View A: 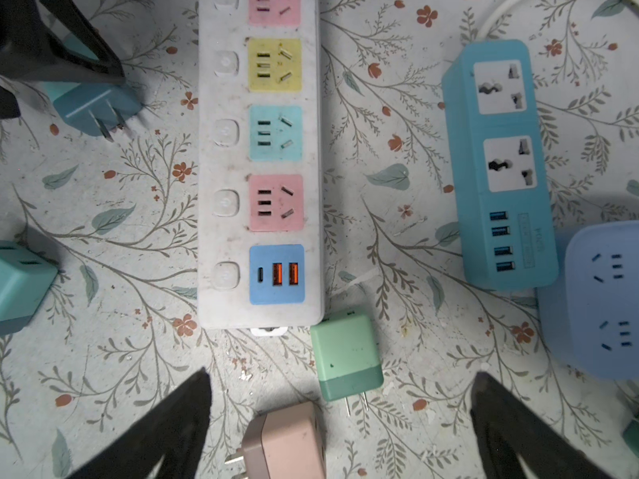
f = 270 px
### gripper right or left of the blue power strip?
left

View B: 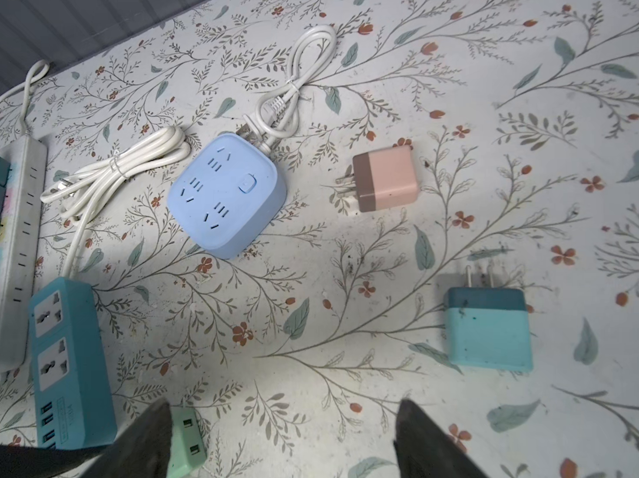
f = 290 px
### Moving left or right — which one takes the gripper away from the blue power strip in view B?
right

